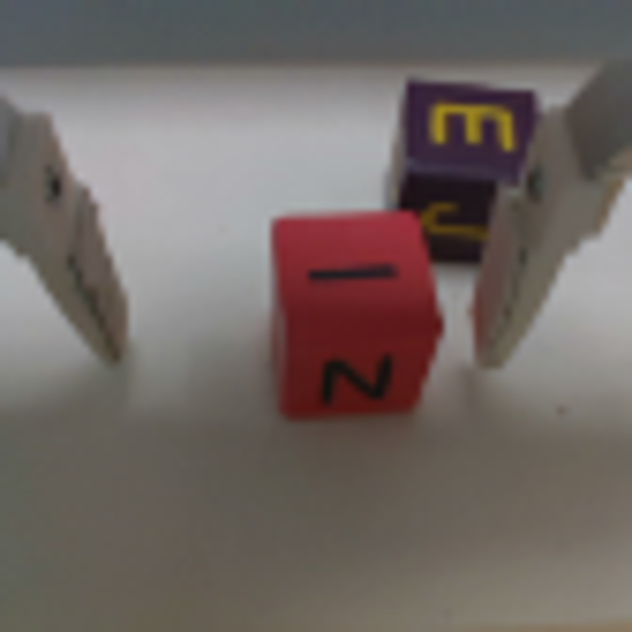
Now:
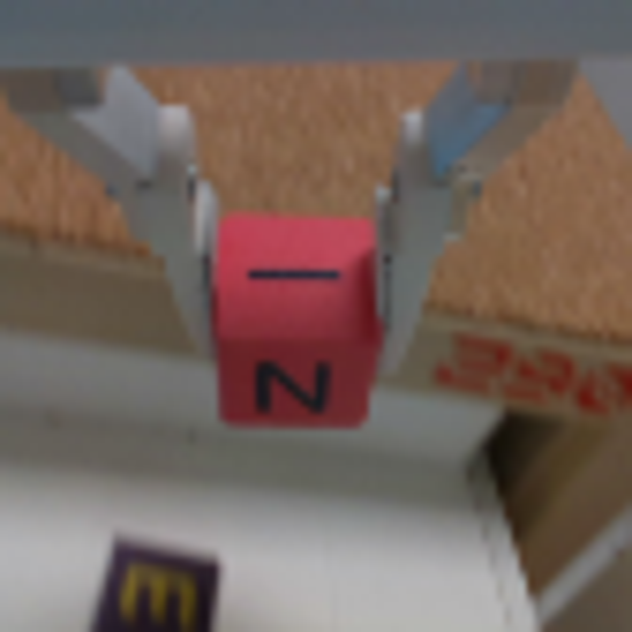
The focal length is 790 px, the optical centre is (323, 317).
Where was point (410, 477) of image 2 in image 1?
out of view
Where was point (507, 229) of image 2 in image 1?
out of view
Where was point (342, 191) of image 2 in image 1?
out of view
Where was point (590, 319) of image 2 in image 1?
out of view
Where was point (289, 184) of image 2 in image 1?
out of view
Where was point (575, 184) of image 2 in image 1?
out of view
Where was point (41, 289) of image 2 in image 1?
out of view
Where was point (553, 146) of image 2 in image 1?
out of view
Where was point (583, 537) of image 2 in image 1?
out of view
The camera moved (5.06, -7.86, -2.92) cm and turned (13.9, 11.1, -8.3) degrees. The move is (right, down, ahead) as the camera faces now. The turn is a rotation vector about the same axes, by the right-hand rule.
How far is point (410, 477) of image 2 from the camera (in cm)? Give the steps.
Match in image 1: out of view, so can't triangulate
Depth by eye ≈ 35.1 cm
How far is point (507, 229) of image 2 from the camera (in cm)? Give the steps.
Match in image 1: out of view, so can't triangulate
Depth by eye ≈ 31.2 cm
